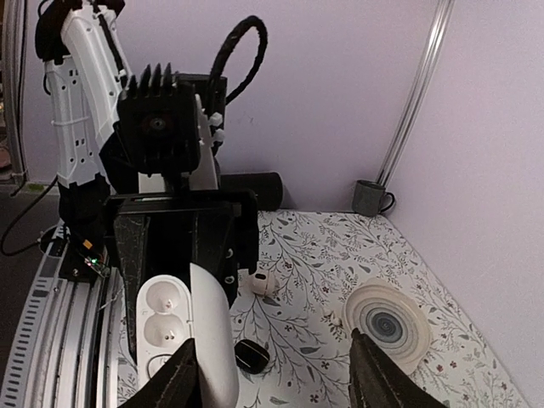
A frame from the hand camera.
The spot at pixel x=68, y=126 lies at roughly 13.2 inches from the camera.
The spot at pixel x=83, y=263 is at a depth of 16.7 inches.
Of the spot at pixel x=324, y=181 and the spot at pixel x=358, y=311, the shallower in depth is the spot at pixel x=358, y=311.
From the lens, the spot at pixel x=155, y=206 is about 6.2 inches away.
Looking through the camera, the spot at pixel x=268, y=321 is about 17.6 inches away.
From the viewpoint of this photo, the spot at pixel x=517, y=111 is 17.6 inches away.
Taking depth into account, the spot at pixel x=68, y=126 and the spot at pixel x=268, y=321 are 17.0 inches apart.
